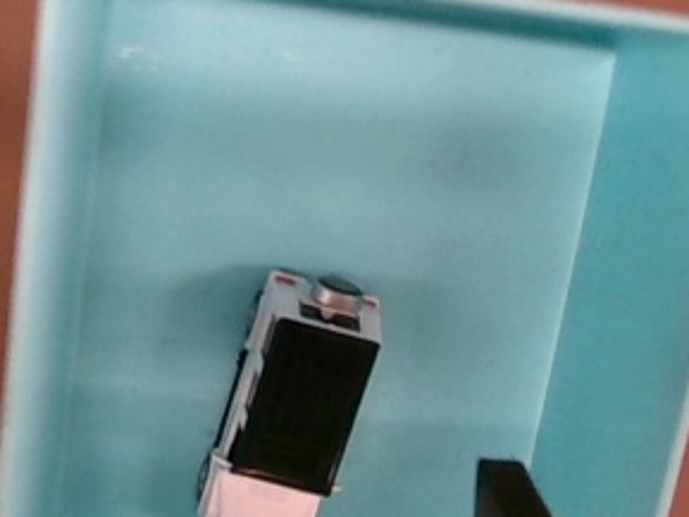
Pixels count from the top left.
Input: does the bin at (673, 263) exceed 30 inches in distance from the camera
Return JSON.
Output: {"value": false}
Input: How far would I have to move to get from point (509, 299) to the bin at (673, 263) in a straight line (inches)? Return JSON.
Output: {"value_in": 3.7}
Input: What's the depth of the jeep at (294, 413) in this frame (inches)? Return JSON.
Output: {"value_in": 14.6}
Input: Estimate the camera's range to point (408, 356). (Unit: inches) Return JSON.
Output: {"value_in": 17.1}
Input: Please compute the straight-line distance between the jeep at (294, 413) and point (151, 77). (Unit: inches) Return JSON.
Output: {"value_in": 5.9}
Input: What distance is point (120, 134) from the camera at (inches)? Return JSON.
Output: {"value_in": 15.1}
